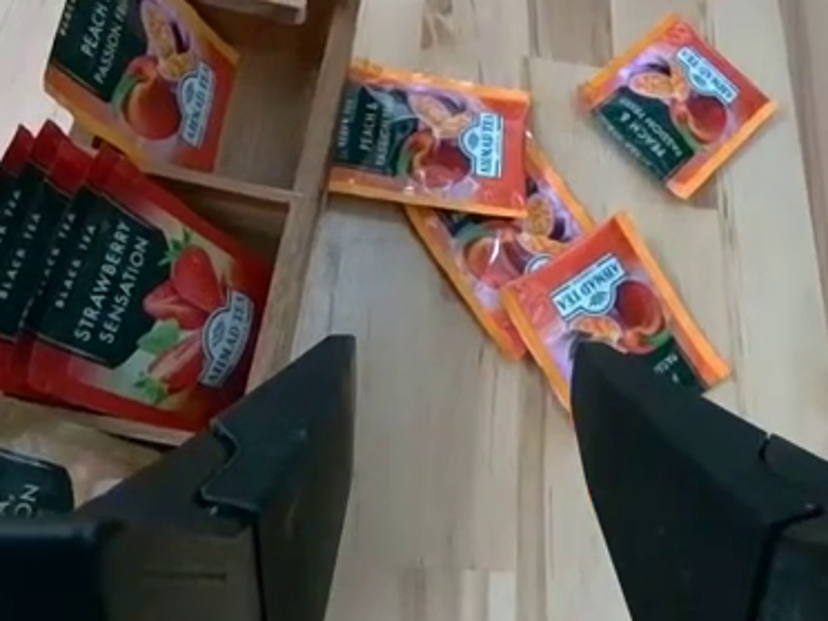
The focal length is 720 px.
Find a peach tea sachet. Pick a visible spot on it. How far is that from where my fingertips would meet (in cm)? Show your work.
Where the fingertips would meet: at (481, 377), depth ≈ 11.0 cm
Peach tea sachet: at (673, 101), depth ≈ 31.7 cm
Ahead = object depth - fingertip depth = 31.7 - 11.0 = 20.7 cm
Right of the fingertips ≈ 10.4 cm
Down from the fingertips ≈ -8.5 cm
Total distance = √(ahead² + right² + down²) = √(20.7² + 10.4² + (-8.5)²) = 24.7 cm
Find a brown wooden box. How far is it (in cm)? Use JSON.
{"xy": [259, 196], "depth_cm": 22.5}
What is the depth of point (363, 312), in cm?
26.7
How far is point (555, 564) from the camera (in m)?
0.248
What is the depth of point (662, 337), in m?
0.277
